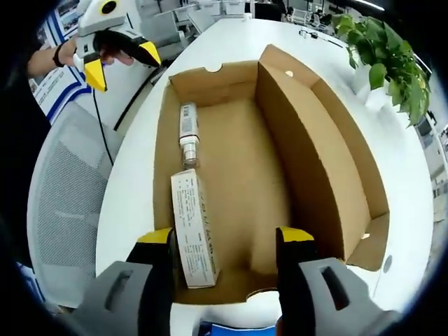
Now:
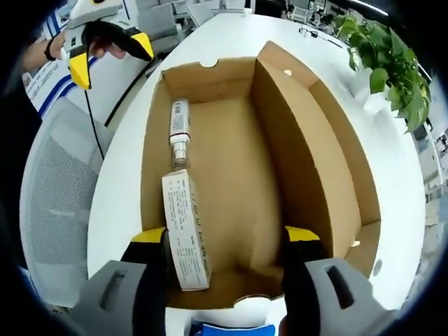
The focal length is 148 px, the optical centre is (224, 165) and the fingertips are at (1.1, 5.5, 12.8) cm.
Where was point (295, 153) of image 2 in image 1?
[299, 148]
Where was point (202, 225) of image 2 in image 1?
[210, 223]
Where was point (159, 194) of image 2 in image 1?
[169, 192]
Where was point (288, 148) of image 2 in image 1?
[292, 145]
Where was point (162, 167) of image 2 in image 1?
[173, 167]
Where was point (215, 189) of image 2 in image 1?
[223, 187]
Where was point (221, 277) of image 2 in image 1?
[228, 274]
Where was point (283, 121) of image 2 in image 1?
[288, 120]
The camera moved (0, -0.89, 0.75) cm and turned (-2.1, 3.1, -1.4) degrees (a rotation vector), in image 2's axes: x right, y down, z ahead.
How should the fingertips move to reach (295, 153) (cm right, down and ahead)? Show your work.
Match in image 1: (299, 148)
Lens distortion: small
Corrected for the turn = (299, 148) rotated by (2.1, -3.1, 1.4) degrees = (290, 145)
Parallax in y = 145 - 153 = -8 px, too small to triangulate
Estimated depth ≈ 14.7 cm
Right of the camera ≈ 7.6 cm
Down from the camera ≈ -1.3 cm
Offset = (right, down, depth) - fingertips = (7.6, -1.3, 14.7) - (1.1, 5.5, 12.8) = (6.5, -6.8, 1.9) cm
Between the fingers? no
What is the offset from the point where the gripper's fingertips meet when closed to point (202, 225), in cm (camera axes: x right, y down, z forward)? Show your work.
Match in image 1: (210, 223)
Lens distortion: small
Corrected for the turn = (210, 223) rotated by (2.1, -3.1, 1.4) degrees = (201, 217)
Parallax in y = 217 - 225 = -8 px, too small to triangulate
Estimated depth ≈ 17.7 cm
Right of the camera ≈ -2.8 cm
Down from the camera ≈ 7.6 cm
Offset = (right, down, depth) - fingertips = (-2.8, 7.6, 17.7) - (1.1, 5.5, 12.8) = (-3.9, 2.1, 4.9) cm
Between the fingers? no
